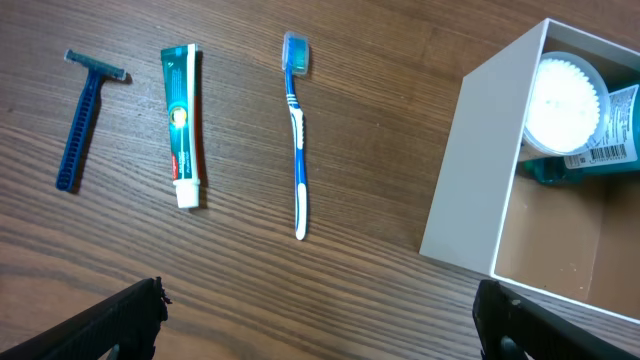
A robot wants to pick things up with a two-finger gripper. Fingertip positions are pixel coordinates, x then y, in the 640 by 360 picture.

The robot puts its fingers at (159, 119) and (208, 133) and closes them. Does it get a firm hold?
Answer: Yes

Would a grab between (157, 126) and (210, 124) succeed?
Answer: Yes

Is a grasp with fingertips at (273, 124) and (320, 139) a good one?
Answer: Yes

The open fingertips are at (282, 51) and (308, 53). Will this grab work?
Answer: No

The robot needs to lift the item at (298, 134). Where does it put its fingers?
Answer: [[280, 133], [313, 135]]

